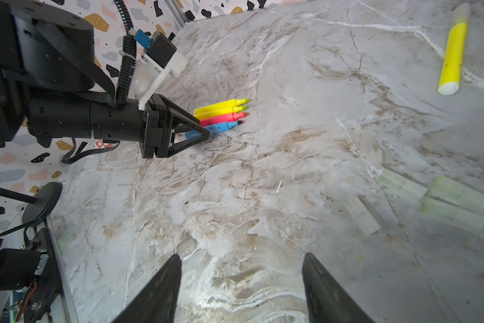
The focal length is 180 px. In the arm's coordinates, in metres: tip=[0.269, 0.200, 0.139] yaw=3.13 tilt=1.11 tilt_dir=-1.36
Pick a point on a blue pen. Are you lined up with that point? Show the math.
Blue pen: at (223, 126)
Where the gripper would land if lowered straight down: (289, 276)
Error right in the image ≈ -0.078 m
Error up in the image ≈ 0.213 m
Image right, in the arm's axes = (cos(yaw), sin(yaw)) = (cos(3.13), sin(3.13)) = (-1.000, 0.012)
Image up, in the arm's axes = (-sin(yaw), cos(yaw)) = (-0.012, -1.000)
Move = error right × image right + error up × image up = -0.078 × (-1.000, 0.012) + 0.213 × (-0.012, -1.000) = (0.075, -0.214) m
Goal = tip + move = (0.269, 0.200) + (0.075, -0.214) = (0.344, -0.014) m
Distance to move = √(0.075² + (-0.214)²) = 0.227 m
Lined up (within 0.02 m)? 0.227 ≥ 0.02, so no
